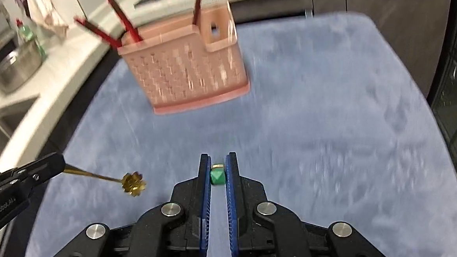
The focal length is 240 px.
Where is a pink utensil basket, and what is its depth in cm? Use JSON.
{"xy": [186, 66], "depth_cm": 38.0}
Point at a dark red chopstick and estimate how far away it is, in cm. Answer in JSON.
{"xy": [114, 42], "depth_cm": 35.2}
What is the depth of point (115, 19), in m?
0.849
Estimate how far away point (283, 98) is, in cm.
39.2
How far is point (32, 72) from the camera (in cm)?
73.0
